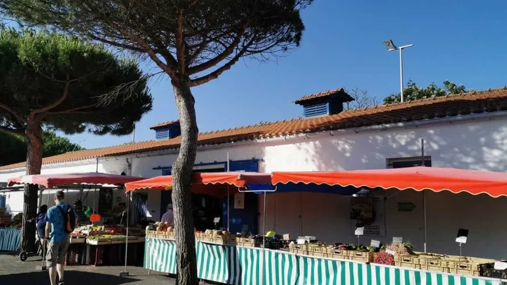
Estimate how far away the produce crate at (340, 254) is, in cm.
728.9
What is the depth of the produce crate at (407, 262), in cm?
648.8
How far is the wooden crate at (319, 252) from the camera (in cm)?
755.1
